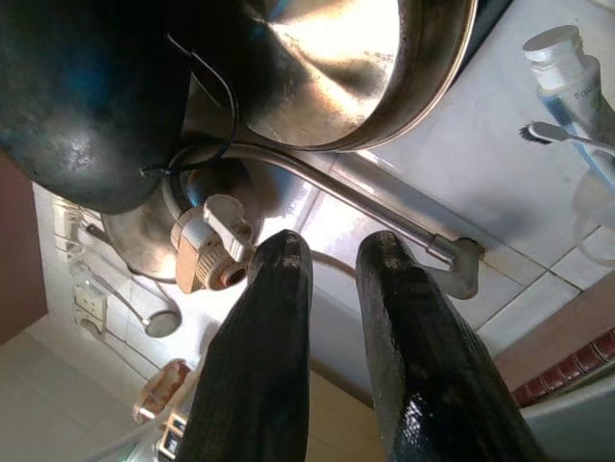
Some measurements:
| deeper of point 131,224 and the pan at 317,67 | Point 131,224. |
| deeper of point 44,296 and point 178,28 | Point 44,296. |
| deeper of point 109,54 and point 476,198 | Point 476,198. |
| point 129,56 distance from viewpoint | 10.1 inches. |
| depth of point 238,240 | 10.2 inches. |
